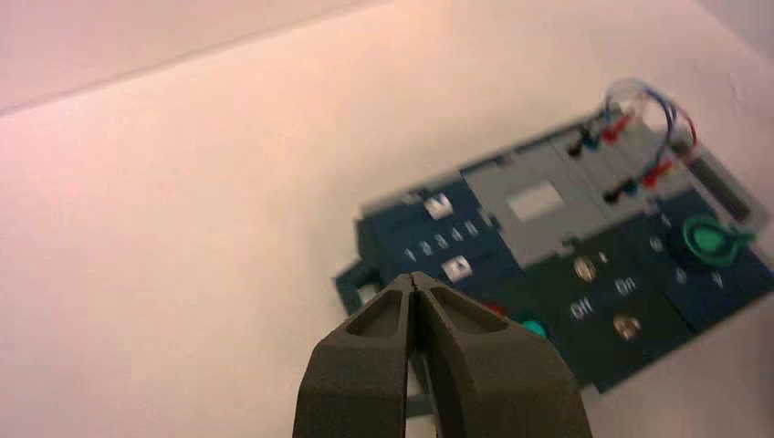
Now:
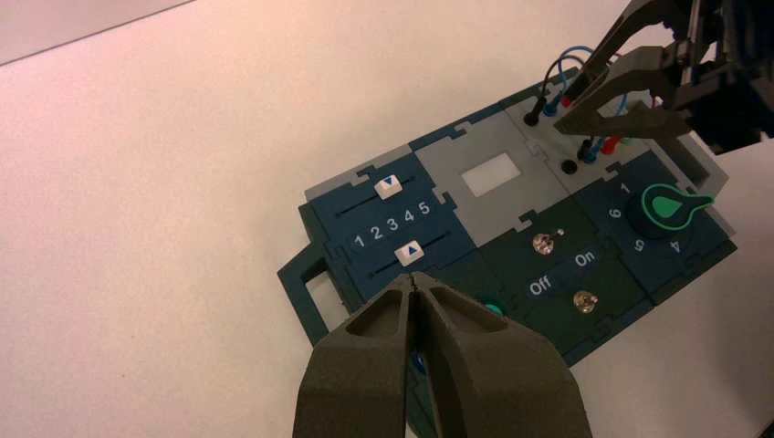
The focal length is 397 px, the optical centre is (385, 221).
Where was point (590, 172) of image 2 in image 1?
[631, 203]
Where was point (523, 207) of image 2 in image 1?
[565, 232]
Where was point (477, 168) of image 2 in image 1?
[522, 194]
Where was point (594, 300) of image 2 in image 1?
[636, 326]
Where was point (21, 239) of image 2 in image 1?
[102, 236]
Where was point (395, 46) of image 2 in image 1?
[444, 81]
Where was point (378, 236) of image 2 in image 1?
[427, 252]
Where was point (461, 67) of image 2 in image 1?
[505, 102]
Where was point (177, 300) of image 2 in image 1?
[234, 301]
